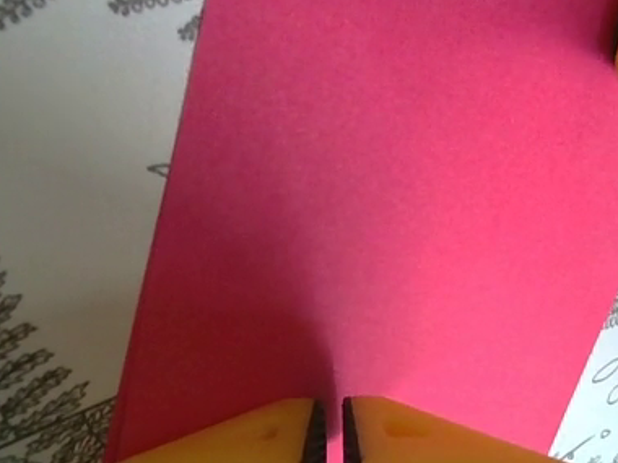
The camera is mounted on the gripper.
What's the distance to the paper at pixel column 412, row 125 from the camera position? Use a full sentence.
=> The paper at pixel column 412, row 125 sits 3.3 inches from the camera.
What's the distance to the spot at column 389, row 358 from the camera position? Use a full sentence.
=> The spot at column 389, row 358 sits 3.9 inches from the camera.
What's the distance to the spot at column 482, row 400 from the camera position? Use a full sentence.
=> The spot at column 482, row 400 sits 4.7 inches from the camera.
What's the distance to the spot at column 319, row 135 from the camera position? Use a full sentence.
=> The spot at column 319, row 135 sits 3.0 inches from the camera.
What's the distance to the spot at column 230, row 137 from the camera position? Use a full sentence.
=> The spot at column 230, row 137 sits 2.8 inches from the camera.
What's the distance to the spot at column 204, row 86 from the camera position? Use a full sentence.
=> The spot at column 204, row 86 sits 2.6 inches from the camera.
